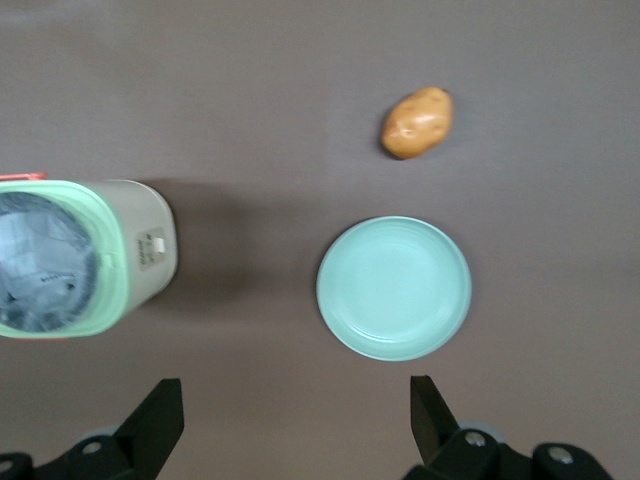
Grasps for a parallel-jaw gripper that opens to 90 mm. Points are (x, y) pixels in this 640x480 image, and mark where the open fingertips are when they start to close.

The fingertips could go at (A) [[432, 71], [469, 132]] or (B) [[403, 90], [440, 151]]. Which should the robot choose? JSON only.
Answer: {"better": "B", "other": "slips"}

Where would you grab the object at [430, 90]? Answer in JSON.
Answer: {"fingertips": [[395, 96], [437, 154]]}

